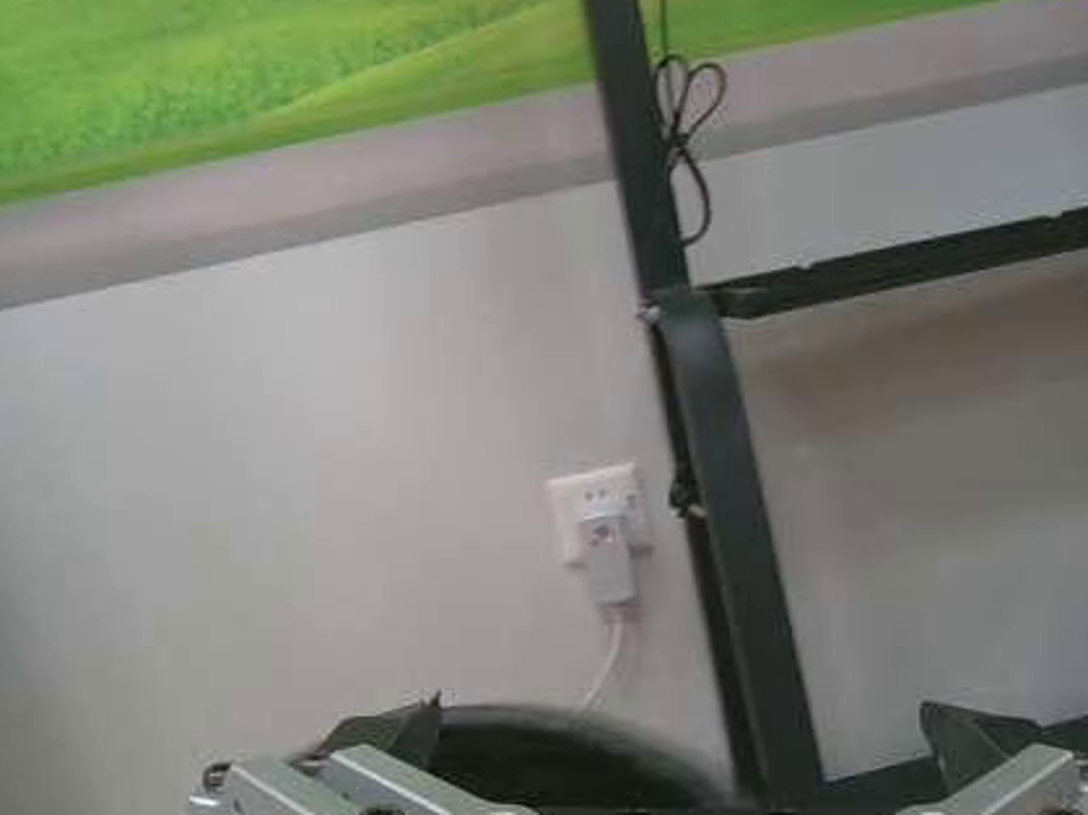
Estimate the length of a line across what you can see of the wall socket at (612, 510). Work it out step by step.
Real size ~ 8.8 cm
Edges: (553, 522), (645, 504)
Apparent size = sqrt((645 - 553)**2 + (522 - 504)**2) = 94 px
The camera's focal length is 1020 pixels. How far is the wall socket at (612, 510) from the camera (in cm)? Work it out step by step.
Depth = focal length * real size / apparent size = 1020 * 8.8 / 94 = 95.5 cm
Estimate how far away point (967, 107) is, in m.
0.925
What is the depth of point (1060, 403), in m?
0.987
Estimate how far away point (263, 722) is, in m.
0.990
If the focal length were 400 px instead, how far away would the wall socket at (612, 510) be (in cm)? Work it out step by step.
Depth = focal length * real size / apparent size = 400 * 8.8 / 94 = 37.4 cm
